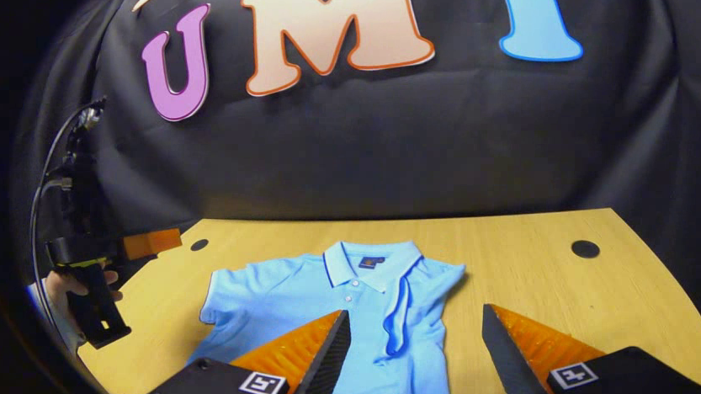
How far away does point x=356, y=321 sit from the point where this was shot (centimetres)? Just the number. 32.4
Depth estimate for point x=394, y=290, please. Measure in centimetres. Just the number. 34.8
Can you tell if point x=402, y=286 is more than 20 centimeters away from the camera? (yes/no) Yes
